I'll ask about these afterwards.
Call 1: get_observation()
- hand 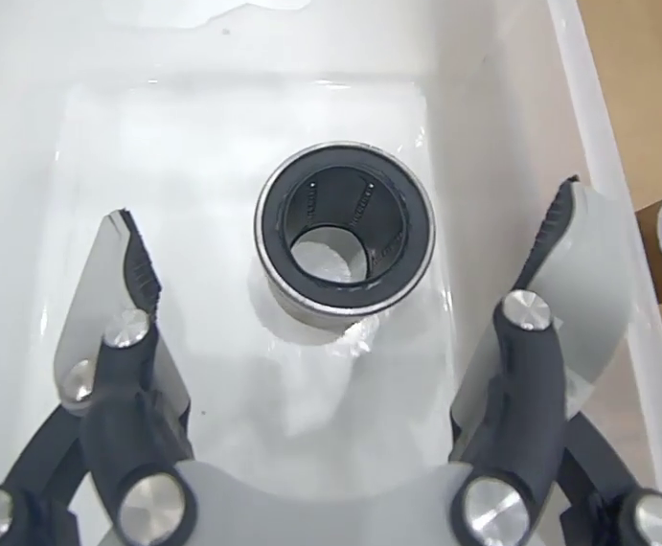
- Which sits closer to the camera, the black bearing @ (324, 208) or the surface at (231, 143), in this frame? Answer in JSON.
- {"estimate": "black bearing @ (324, 208)"}
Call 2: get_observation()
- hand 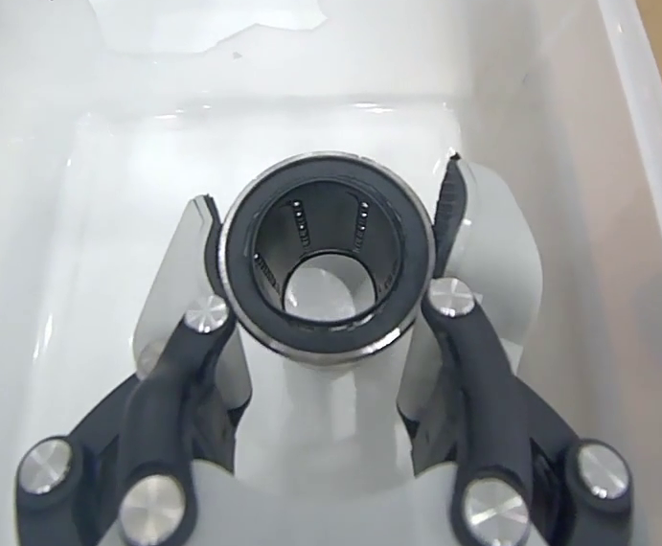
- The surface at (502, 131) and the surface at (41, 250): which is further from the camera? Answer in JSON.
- {"estimate": "surface at (41, 250)"}
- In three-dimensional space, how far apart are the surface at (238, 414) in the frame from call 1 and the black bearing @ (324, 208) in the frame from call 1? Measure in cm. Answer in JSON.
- {"estimate_cm": 8.7}
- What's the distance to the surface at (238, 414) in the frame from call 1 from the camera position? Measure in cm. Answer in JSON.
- {"estimate_cm": 18.4}
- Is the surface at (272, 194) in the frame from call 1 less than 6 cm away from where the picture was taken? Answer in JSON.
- {"estimate": false}
